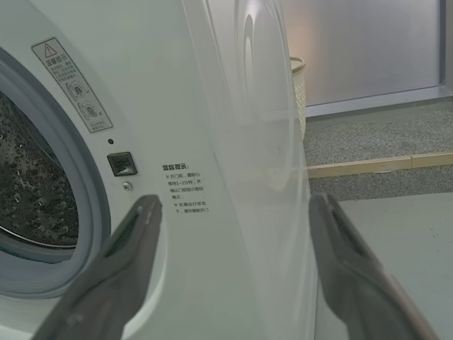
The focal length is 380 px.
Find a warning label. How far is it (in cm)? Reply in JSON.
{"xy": [48, 50], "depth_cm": 28.1}
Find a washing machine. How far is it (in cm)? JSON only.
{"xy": [17, 53], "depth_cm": 29.0}
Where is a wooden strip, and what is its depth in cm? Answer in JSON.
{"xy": [401, 162], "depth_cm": 84.1}
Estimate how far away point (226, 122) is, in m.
0.283
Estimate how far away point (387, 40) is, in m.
1.013
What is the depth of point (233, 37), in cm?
31.6
